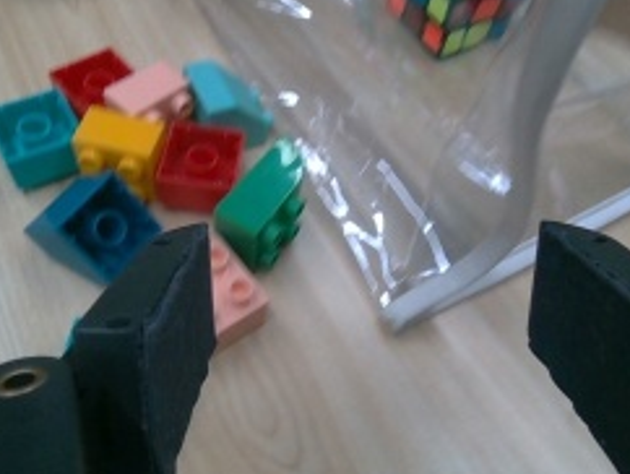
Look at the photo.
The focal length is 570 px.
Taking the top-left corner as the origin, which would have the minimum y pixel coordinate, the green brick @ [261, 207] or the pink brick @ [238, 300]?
the green brick
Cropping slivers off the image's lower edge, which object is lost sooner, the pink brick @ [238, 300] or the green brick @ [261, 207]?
the pink brick
